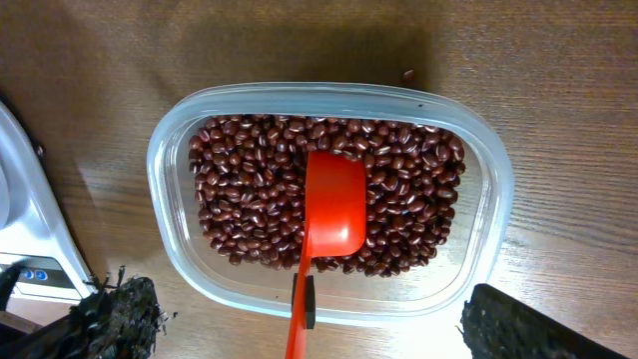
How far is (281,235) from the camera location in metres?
0.178

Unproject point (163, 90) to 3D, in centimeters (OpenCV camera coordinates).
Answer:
(-10.2, -5.8, 21.0)

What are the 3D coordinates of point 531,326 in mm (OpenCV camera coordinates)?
(45, 31, 69)

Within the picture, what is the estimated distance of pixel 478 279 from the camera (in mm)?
151

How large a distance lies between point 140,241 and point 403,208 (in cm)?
22.1

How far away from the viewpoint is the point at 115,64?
0.207 meters

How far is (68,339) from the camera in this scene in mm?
61

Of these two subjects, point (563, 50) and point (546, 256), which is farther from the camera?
point (546, 256)

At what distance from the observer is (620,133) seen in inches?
7.15

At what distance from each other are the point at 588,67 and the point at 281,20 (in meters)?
0.167

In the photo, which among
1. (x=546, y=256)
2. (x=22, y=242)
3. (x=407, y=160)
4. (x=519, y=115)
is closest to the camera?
(x=407, y=160)

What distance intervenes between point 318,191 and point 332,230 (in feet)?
0.065

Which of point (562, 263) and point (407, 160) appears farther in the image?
point (562, 263)

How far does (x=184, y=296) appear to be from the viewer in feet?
0.943

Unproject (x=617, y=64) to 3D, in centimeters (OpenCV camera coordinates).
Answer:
(15.5, -6.0, 16.8)

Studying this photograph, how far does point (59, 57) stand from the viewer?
21.1 centimetres

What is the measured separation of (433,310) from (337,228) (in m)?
0.066

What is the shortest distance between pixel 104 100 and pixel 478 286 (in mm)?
246

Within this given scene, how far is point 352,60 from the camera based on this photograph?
18.5cm

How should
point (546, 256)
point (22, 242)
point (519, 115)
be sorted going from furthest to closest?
1. point (22, 242)
2. point (546, 256)
3. point (519, 115)

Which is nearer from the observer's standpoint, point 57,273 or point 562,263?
point 562,263

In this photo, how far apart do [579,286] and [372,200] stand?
17.7cm

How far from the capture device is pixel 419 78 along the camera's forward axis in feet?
0.606
